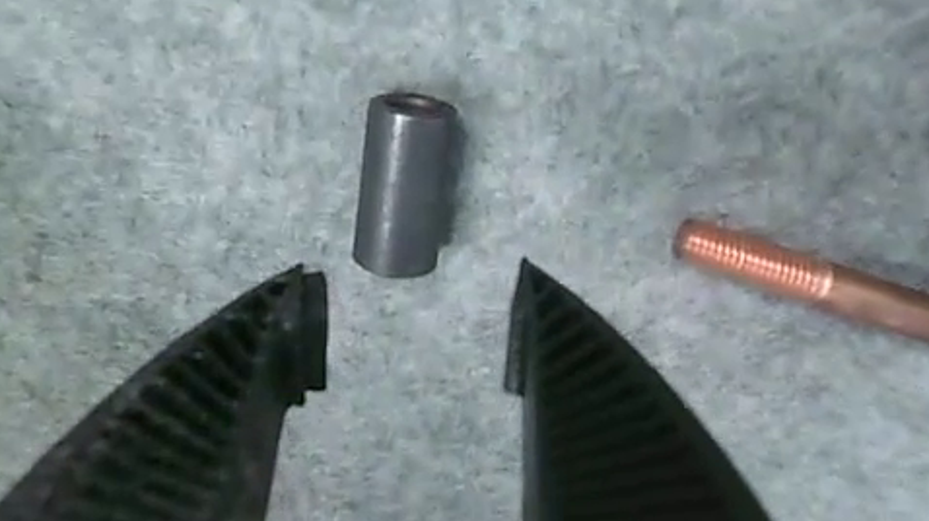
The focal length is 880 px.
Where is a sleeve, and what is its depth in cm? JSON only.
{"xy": [409, 185], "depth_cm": 17.3}
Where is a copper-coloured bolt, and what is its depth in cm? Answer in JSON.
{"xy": [852, 296], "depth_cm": 17.3}
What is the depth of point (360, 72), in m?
0.174
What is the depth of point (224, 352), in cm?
11.3
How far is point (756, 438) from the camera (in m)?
0.195
